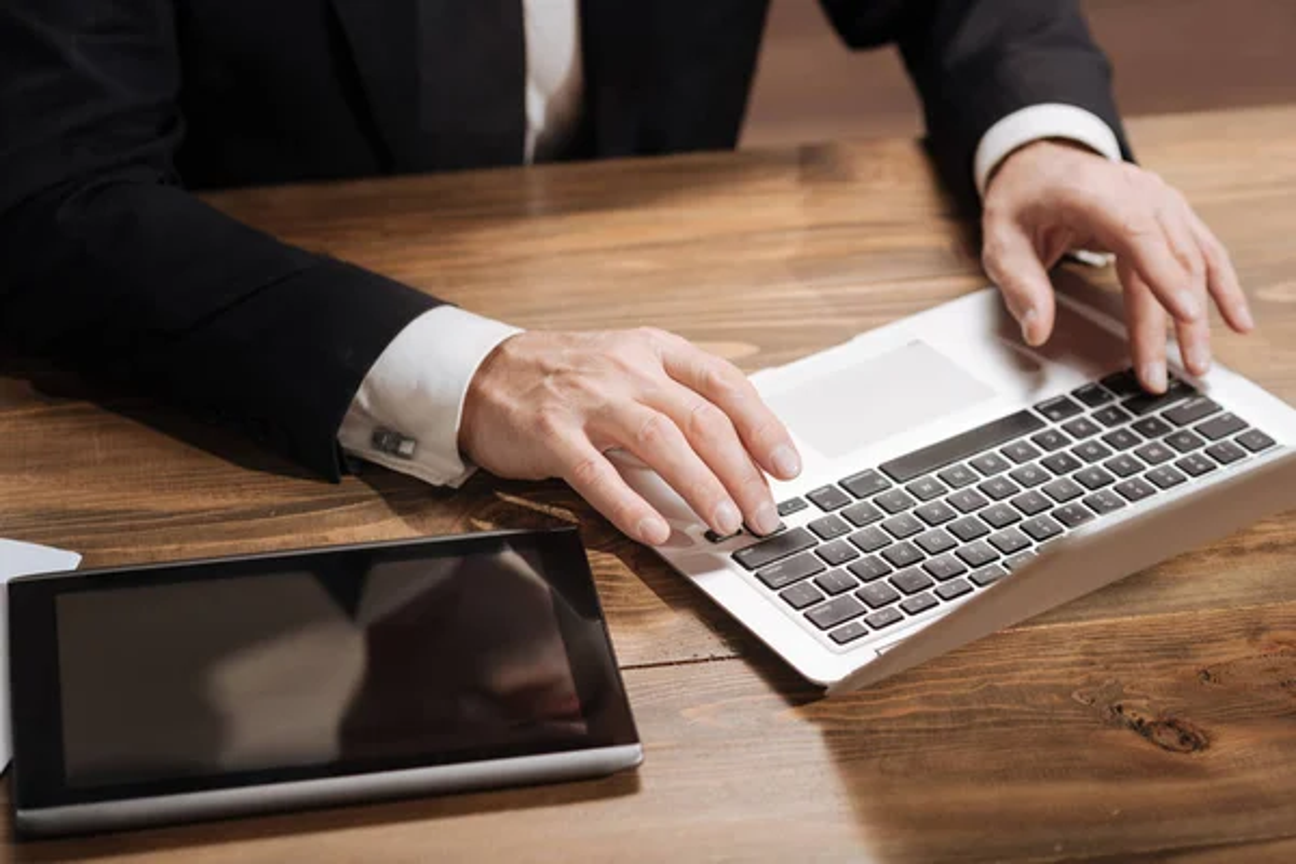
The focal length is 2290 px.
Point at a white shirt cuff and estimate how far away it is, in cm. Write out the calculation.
Pixel: (422, 396)
Opposite edges: (383, 465), (467, 312)
Span in pixels = sqrt((467 - 383)**2 + (465 - 312)**2) = 175 px
Real span ~ 8.9 cm
Depth = focal length * real span / span in pixels = 2290 * 8.9 / 175 = 116.5 cm
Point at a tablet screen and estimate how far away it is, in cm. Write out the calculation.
Pixel: (333, 666)
Opposite edges: (61, 683), (610, 649)
Span in pixels = sqrt((610 - 61)**2 + (683 - 649)**2) = 550 px
Real span ~ 24.1 cm
Depth = focal length * real span / span in pixels = 2290 * 24.1 / 550 = 100.3 cm
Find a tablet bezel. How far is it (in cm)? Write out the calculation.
Pixel: (48, 709)
Opposite edges: (14, 692), (605, 636)
Span in pixels = sqrt((605 - 14)**2 + (692 - 636)**2) = 594 px
Real span ~ 26.0 cm
Depth = focal length * real span / span in pixels = 2290 * 26.0 / 594 = 100.2 cm
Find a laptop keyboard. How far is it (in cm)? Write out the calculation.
Pixel: (986, 504)
Opposite edges: (765, 586), (1232, 413)
Span in pixels = sqrt((1232 - 765)**2 + (586 - 413)**2) = 498 px
Real span ~ 24.2 cm
Depth = focal length * real span / span in pixels = 2290 * 24.2 / 498 = 111.3 cm
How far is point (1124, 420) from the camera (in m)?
1.18
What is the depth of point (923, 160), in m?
1.45
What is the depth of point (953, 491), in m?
1.12
